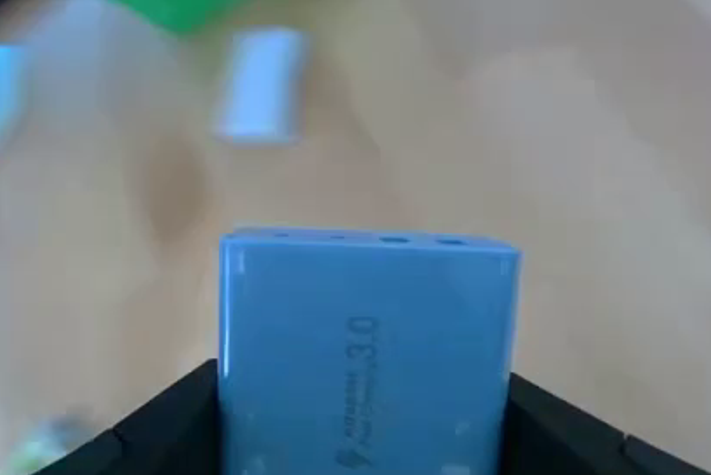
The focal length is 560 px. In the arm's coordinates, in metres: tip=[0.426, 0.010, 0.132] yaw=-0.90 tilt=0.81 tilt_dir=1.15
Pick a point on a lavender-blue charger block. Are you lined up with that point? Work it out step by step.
Lavender-blue charger block: at (367, 406)
Where the gripper would land if lowered vertically: (345, 385)
Gap right in the image ~ 0.012 m
Gap up in the image ~ -0.008 m
Image right, in the arm's axes = (cos(yaw), sin(yaw)) = (cos(-0.90), sin(-0.90)) = (0.622, -0.783)
Image up, in the arm's axes = (-sin(yaw), cos(yaw)) = (0.783, 0.622)
Move = gap right * image right + gap up * image up = 0.012 * (0.622, -0.783) + (-0.008) * (0.783, 0.622) = (0.001, -0.014) m
Target = tip + move = (0.426, 0.010) + (0.001, -0.014) = (0.427, -0.004) m
Distance to move = sqrt(0.001**2 + (-0.014)**2) = 0.014 m
Lined up (within 0.02 m)? 0.014 < 0.02, so yes
